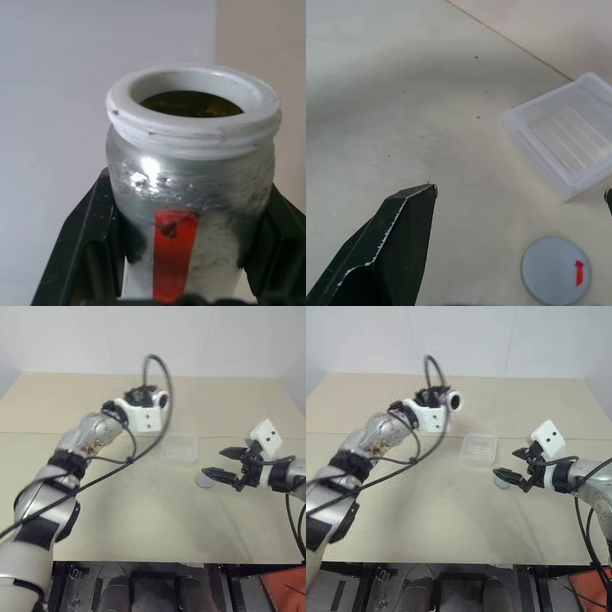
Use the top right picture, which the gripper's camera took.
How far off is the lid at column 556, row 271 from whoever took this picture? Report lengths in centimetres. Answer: Looks like 18.2 centimetres.
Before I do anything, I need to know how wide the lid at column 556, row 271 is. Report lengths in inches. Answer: Best guess: 1.8 inches.
